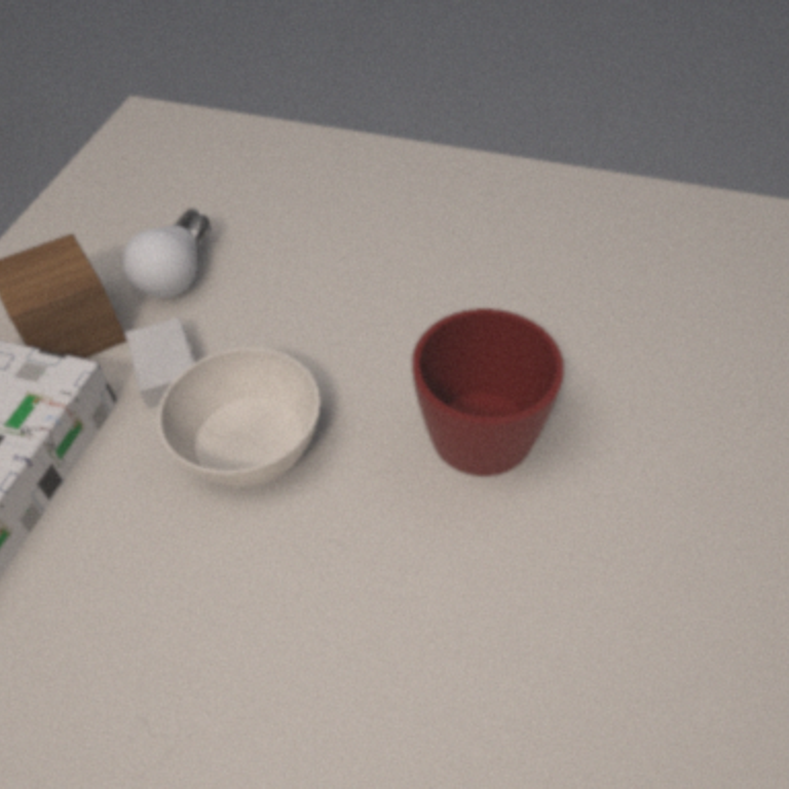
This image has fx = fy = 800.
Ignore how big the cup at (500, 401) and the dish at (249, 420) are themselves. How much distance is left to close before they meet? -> 4 cm
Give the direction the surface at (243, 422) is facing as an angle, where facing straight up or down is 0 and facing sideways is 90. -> 0°
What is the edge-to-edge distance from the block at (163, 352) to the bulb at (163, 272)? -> 2 cm
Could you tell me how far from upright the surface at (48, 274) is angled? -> 90°
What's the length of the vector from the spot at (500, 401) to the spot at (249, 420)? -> 12 cm
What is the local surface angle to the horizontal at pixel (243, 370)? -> 70°
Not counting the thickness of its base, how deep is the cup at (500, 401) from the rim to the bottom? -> 5 cm
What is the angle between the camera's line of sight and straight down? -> 39°
